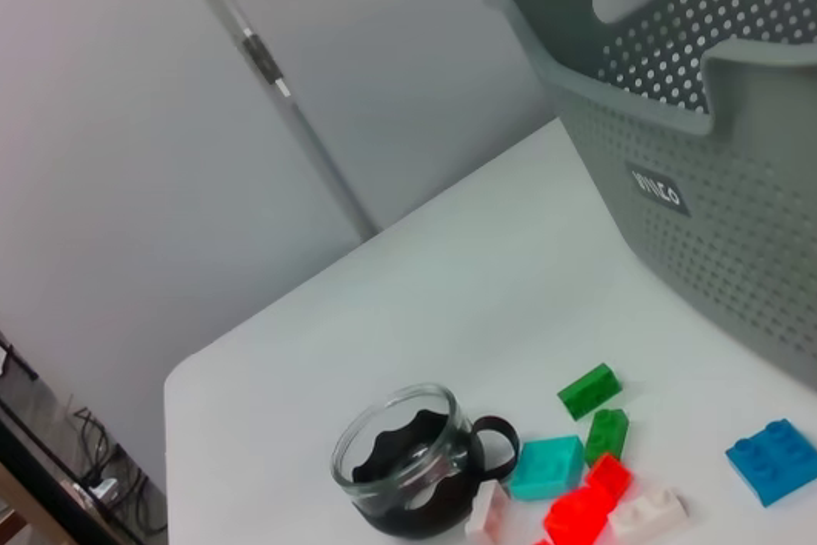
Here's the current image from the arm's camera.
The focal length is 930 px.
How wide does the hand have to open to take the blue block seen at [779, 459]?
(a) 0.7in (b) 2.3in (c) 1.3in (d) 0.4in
c
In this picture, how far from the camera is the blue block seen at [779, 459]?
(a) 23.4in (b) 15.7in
b
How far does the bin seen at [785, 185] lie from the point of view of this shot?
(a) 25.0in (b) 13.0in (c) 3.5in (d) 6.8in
b
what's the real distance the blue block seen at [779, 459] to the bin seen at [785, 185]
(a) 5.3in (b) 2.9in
a
